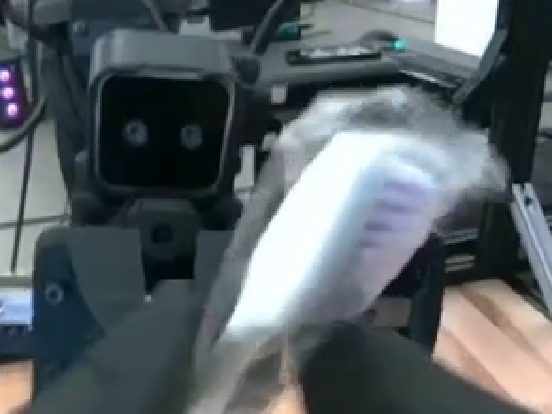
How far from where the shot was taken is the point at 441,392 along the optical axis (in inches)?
2.74

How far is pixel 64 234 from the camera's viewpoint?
0.156 m

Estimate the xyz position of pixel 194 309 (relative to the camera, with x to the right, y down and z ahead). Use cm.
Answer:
(-1.4, 1.7, 10.2)

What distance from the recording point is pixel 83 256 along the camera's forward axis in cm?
15.4

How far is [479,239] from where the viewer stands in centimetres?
73.0

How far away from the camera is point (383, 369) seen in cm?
7.5

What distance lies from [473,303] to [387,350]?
0.646 m

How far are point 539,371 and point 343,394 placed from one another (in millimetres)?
557

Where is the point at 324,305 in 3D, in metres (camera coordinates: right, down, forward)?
(0.006, 0.014, 0.086)

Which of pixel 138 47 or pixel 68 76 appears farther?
pixel 68 76

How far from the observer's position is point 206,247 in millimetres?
182

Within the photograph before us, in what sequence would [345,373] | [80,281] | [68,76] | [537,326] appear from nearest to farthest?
[345,373]
[80,281]
[68,76]
[537,326]

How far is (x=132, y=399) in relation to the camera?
63mm

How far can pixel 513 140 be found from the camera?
0.649 meters

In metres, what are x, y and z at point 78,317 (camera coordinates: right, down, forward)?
(-0.052, 0.029, 0.156)

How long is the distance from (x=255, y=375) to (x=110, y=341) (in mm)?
24

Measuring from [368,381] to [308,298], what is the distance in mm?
15

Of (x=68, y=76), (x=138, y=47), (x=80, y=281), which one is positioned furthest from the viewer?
(x=68, y=76)

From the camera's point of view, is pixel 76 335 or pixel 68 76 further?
pixel 68 76

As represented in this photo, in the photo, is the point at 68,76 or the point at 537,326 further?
the point at 537,326

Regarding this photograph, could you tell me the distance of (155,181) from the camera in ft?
0.643

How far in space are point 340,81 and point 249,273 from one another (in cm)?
118.3
